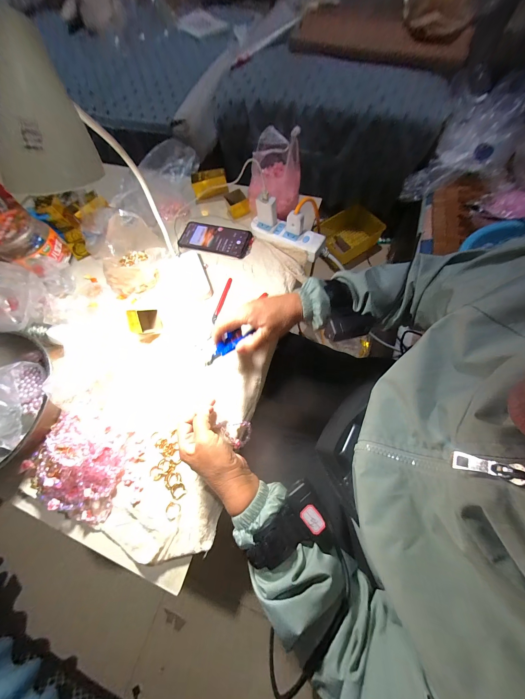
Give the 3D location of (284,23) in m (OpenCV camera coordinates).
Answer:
(0.088, -1.279, 0.911)

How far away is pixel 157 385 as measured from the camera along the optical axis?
1.431 feet

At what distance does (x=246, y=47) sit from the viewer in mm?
1065

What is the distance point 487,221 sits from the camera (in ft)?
2.276

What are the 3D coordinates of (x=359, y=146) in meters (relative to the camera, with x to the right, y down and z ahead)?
(0.399, -0.832, 0.953)

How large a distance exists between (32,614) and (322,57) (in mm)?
2255

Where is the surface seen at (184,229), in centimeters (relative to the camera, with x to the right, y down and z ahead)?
(-18.7, -29.1, 56.1)

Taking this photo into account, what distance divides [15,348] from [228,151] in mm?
1158

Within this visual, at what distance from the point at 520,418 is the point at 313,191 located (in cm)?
126.4

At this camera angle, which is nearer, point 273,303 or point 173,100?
point 273,303

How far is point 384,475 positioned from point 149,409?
0.375 metres

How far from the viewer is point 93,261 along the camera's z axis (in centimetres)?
54.7

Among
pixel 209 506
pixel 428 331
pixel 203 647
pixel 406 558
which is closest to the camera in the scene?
pixel 406 558

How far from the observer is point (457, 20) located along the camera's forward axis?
862 mm

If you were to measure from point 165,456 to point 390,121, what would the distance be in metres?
1.342

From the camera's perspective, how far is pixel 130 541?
34.5cm

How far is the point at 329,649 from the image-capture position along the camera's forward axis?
0.214 m

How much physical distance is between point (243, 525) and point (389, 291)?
369 mm

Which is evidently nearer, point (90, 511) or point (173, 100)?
point (90, 511)

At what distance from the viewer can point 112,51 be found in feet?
3.123

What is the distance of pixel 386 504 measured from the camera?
7.87 inches

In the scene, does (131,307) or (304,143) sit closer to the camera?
(131,307)

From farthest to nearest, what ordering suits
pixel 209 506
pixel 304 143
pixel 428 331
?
pixel 304 143
pixel 209 506
pixel 428 331
